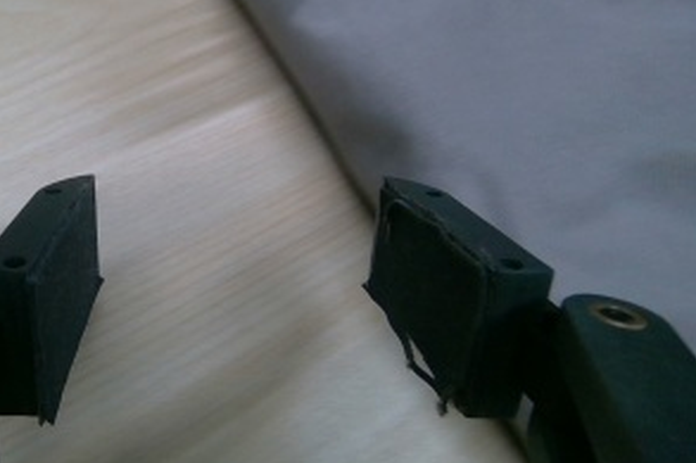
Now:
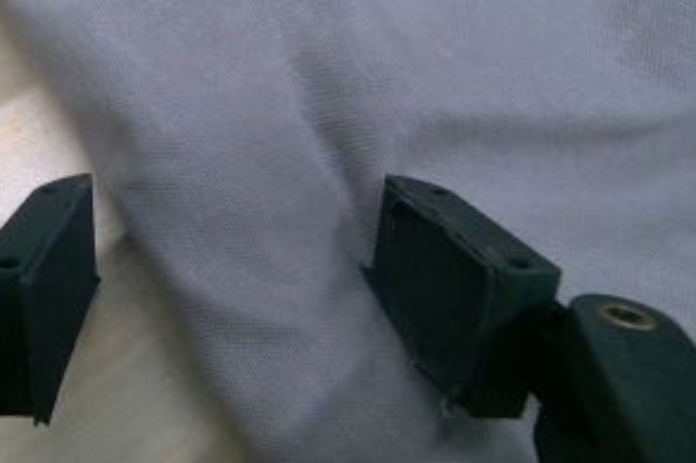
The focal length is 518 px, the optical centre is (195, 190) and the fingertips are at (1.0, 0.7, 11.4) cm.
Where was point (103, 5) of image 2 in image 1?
[390, 38]
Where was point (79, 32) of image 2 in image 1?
[367, 57]
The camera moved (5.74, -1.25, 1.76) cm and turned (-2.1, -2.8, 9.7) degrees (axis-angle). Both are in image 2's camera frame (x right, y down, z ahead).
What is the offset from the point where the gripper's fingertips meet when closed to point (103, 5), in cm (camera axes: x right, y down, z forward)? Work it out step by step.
Match in image 1: (390, 38)
Lens distortion: small
Without the rotation = (390, 38) rotated by (2.1, 2.8, -9.7) degrees = (391, -20)
Disparity in x = 391 - 103 = 288 px
Pixels from centre = 391 - 195 = 196 px
Depth = (focal length * move right - pixels from centre * move ahead) / disparity = (518 * 5.74 - 196 * 1.76) / 288 = (2973.32 - 344.96) / 288 = 2628.36 / 288 = 9.1 cm
Right of the camera = (x - centre x) * depth / focal length = (103 - 195) * 9.1 / 518 = -1.6 cm
Down from the camera = (y - centre y) * depth / focal length = (5 - 190) * 9.1 / 518 = -3.2 cm
Offset = (right, down, depth) - fingertips = (-1.6, -3.2, 9.1) - (1.0, 0.7, 11.4) = (-2.6, -3.9, -2.3) cm
Is that point where the fingertips would close? no
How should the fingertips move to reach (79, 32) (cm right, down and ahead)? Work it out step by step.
Match in image 1: (367, 57)
Lens distortion: small
Without the rotation = (367, 57) rotated by (2.1, 2.8, -9.7) degrees = (370, 4)
Disparity in x = 370 - 79 = 291 px
Pixels from centre = 370 - 195 = 175 px
Depth = (focal length * move right - pixels from centre * move ahead) / disparity = (518 * 5.74 - 175 * 1.76) / 291 = (2973.32 - 308) / 291 = 2665.32 / 291 = 9.2 cm
Right of the camera = (x - centre x) * depth / focal length = (79 - 195) * 9.2 / 518 = -2.1 cm
Down from the camera = (y - centre y) * depth / focal length = (32 - 190) * 9.2 / 518 = -2.8 cm
Offset = (right, down, depth) - fingertips = (-2.1, -2.8, 9.2) - (1.0, 0.7, 11.4) = (-3.1, -3.5, -2.2) cm
Is that point where the fingertips would close? no
